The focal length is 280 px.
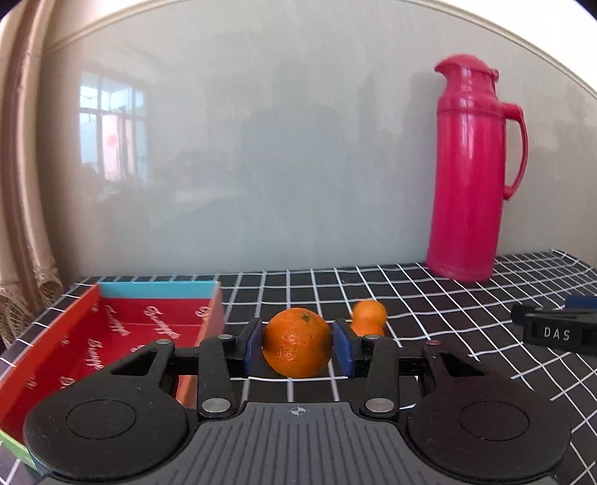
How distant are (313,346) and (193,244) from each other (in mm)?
418

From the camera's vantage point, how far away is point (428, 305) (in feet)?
1.151

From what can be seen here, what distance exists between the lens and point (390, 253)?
514 mm

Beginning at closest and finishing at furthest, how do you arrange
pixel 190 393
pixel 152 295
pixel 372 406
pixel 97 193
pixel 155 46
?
pixel 372 406
pixel 190 393
pixel 152 295
pixel 155 46
pixel 97 193

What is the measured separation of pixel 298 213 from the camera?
1.579 feet

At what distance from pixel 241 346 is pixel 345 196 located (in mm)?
413

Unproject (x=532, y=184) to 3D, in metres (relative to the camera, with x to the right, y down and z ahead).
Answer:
(0.565, -0.176, 0.476)

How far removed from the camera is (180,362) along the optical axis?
0.088 m

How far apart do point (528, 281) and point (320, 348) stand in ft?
1.597

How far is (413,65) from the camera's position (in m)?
0.393

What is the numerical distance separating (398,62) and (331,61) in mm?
126

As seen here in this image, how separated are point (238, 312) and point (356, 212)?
0.892 ft

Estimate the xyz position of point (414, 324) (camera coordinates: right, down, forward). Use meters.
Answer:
(0.142, 0.081, 0.313)

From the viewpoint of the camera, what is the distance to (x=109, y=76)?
1.183ft

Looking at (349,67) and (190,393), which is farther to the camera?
(349,67)

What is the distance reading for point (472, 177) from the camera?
1.195ft

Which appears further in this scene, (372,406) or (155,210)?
(155,210)

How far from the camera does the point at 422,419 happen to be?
5.2 cm

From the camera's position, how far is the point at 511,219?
50.2 centimetres

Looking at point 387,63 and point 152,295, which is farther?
point 387,63

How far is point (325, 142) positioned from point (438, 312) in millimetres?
321

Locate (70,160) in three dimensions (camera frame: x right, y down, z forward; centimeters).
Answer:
(-47.2, -20.2, 40.8)

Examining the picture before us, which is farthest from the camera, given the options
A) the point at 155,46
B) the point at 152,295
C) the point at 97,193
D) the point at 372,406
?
the point at 97,193
